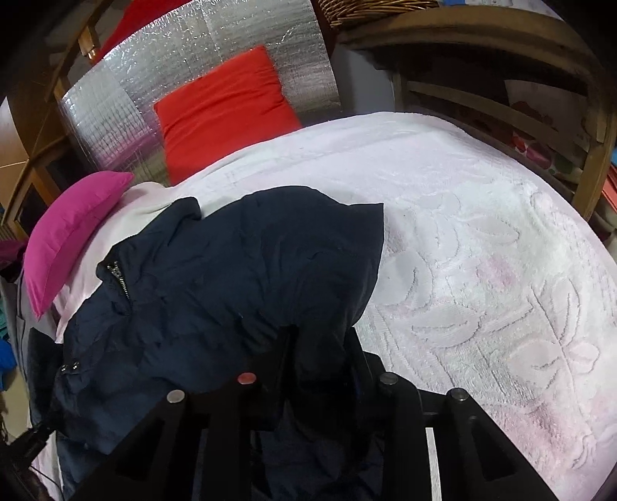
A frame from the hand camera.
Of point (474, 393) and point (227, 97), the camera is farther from point (227, 97).
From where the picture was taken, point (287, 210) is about 194mm away.
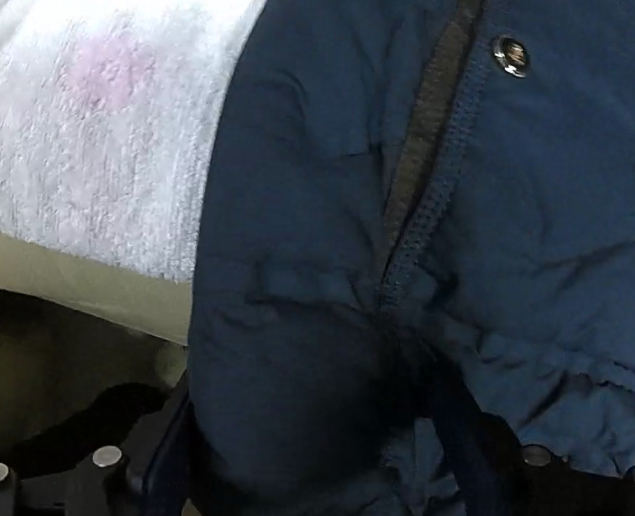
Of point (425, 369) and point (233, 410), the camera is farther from point (425, 369).
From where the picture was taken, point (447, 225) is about 120mm away.
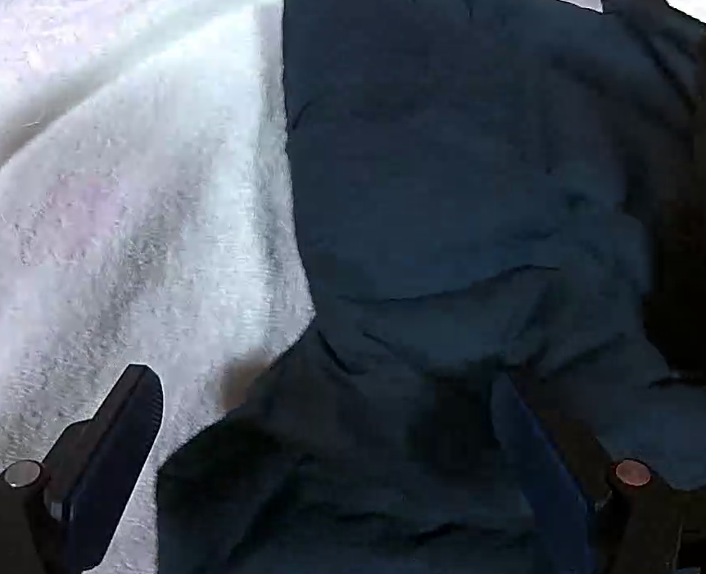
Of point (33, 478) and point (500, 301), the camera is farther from point (500, 301).
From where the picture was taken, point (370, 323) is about 132mm away.
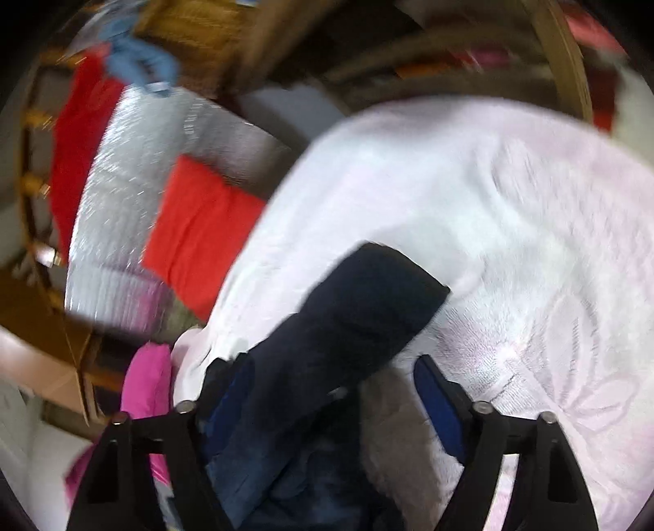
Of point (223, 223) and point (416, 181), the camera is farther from point (223, 223).
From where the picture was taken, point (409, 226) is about 220mm away.
